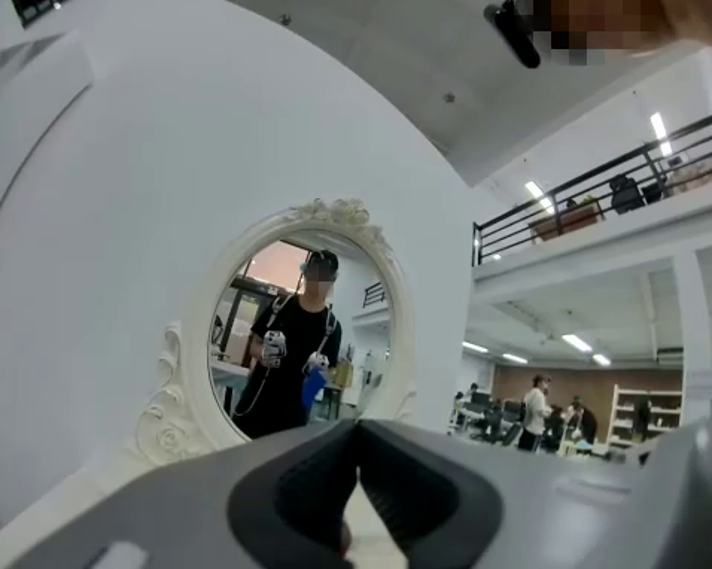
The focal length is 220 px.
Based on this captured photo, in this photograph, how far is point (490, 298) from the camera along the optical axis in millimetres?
2808

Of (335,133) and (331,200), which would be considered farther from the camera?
(335,133)

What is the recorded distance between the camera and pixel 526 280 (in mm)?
2312

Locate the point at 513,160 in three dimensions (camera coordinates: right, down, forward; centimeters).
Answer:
(265.0, -217.9, 319.4)

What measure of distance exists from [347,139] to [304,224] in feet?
1.305

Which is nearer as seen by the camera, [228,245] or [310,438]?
[310,438]

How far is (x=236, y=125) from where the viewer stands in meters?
0.564

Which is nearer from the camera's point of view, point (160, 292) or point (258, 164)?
point (160, 292)

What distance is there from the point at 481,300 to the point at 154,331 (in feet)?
11.037

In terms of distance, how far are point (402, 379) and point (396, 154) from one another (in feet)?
2.542

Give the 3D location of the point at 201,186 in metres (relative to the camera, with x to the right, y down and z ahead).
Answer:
(-0.386, -0.256, 0.488)

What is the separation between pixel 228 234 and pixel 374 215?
1.337ft

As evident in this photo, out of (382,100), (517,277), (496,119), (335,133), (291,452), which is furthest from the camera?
(496,119)

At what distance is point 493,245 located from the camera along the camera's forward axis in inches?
126.93

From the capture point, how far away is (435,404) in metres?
0.604

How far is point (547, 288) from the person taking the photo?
213.9 centimetres

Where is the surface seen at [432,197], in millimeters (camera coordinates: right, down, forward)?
(286, -331, 808)

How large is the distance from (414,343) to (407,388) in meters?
0.120

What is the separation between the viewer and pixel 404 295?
1.955 ft

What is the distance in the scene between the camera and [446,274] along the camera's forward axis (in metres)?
0.741

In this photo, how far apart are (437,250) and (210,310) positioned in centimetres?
69.0

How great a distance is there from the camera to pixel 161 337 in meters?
0.381

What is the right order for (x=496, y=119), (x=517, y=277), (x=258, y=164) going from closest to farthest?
(x=258, y=164) < (x=517, y=277) < (x=496, y=119)
